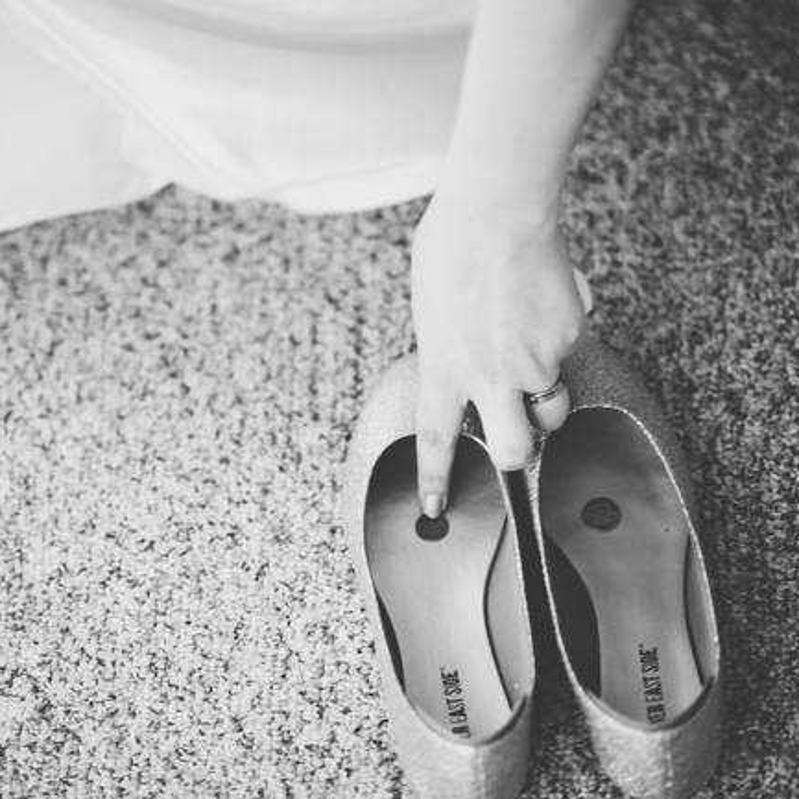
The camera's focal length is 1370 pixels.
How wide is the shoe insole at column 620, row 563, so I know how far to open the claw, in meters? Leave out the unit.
0.075

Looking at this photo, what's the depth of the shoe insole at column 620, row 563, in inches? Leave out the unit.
29.7

